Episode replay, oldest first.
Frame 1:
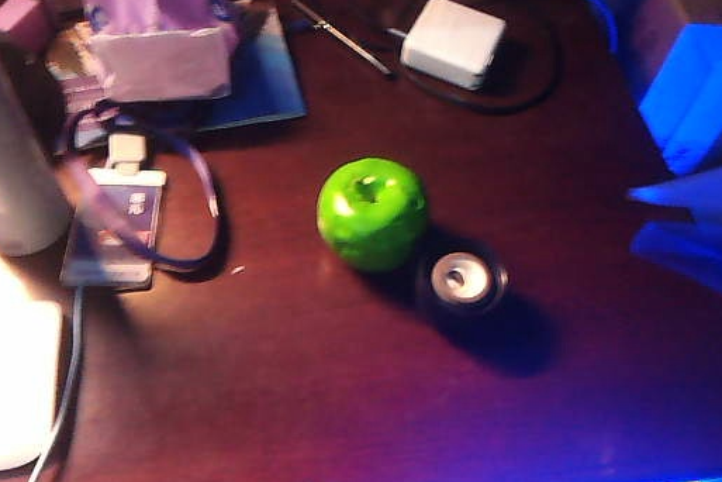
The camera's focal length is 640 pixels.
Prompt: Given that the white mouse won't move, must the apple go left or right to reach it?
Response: left

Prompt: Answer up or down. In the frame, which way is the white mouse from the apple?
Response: down

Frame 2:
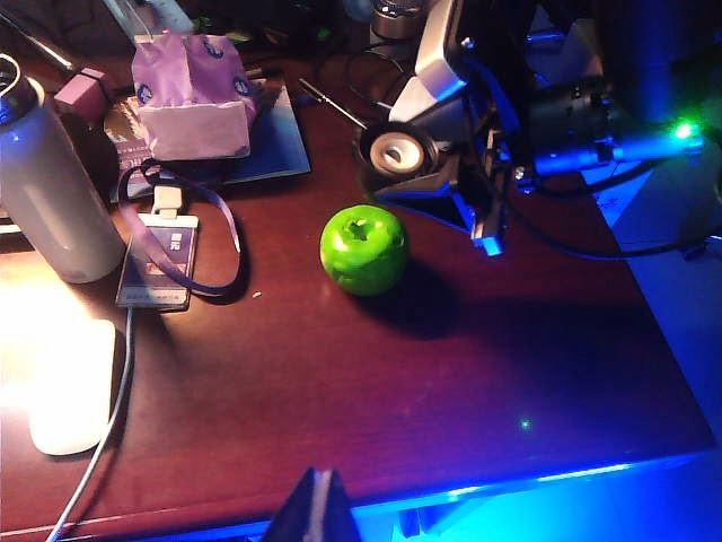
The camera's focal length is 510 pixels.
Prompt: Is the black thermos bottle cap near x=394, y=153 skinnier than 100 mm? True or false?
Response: true

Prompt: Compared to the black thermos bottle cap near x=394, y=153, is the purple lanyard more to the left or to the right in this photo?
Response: left

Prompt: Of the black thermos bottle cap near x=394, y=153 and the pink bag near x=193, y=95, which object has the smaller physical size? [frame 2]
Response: the black thermos bottle cap

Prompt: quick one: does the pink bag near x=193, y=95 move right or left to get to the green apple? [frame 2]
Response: right

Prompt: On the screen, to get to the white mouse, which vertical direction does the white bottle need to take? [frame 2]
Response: down

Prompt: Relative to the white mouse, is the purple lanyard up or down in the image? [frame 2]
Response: up

